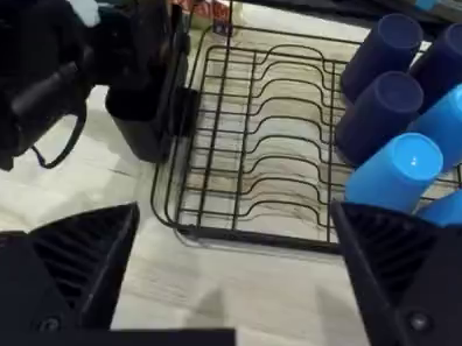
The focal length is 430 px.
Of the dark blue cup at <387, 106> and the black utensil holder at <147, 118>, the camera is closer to the dark blue cup.
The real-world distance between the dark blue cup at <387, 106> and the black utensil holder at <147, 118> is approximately 27.0 centimeters.
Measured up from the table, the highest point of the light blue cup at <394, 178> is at 12.5 centimeters.
